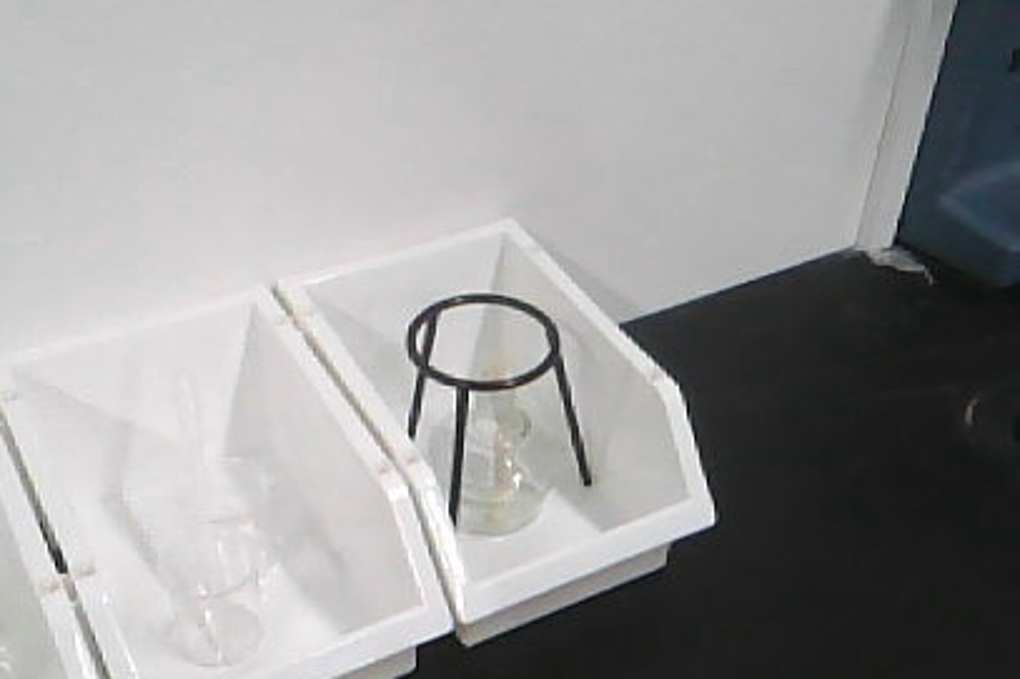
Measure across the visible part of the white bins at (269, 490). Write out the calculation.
Actual size ≈ 15.0 cm
Endpoints: (74, 572), (377, 446)
Apparent size = sqrt((377 - 74)^2 + (572 - 446)^2) = 328 px
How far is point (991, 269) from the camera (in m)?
0.888
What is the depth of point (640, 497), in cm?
69.3
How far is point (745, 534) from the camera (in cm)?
73.2
